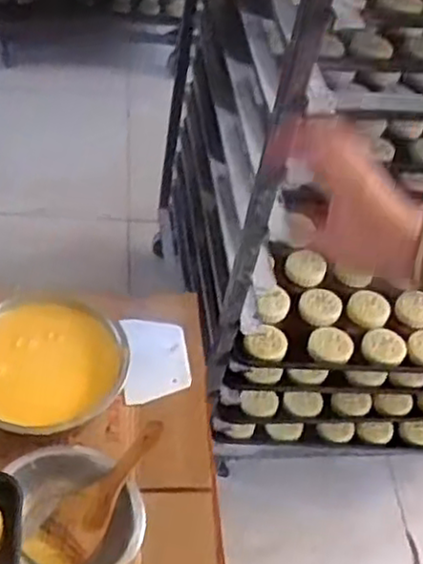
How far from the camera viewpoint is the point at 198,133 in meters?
1.562

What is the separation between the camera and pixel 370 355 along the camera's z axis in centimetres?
121.9

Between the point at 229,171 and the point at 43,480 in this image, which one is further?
the point at 229,171

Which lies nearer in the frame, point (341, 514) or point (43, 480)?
point (43, 480)

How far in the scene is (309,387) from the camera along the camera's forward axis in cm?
123.2

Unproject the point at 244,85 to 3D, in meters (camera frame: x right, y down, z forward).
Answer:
(0.053, -0.330, 1.232)

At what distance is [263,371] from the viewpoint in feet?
3.803

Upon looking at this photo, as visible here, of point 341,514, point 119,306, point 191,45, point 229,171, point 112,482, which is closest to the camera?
point 112,482

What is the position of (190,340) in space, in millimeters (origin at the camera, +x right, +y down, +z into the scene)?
(-33, 90, 1047)

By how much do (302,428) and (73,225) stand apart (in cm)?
94.4

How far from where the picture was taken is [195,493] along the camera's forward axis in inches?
34.26

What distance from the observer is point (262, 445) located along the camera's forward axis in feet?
4.471

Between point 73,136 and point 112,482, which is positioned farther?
point 73,136

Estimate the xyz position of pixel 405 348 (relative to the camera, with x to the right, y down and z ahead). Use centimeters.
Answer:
(32.6, 11.7, 119.9)

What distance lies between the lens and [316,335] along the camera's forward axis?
1211 mm

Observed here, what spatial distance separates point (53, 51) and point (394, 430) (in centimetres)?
175.9

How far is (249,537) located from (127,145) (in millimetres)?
1383

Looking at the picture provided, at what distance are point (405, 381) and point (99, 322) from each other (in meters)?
0.567

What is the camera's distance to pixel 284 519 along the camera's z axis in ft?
4.680

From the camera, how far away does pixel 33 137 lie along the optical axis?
2217mm

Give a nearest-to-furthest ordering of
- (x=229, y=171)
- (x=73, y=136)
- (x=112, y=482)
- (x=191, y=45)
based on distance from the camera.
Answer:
1. (x=112, y=482)
2. (x=229, y=171)
3. (x=191, y=45)
4. (x=73, y=136)

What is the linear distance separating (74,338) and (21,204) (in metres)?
1.021

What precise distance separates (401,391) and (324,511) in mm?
351
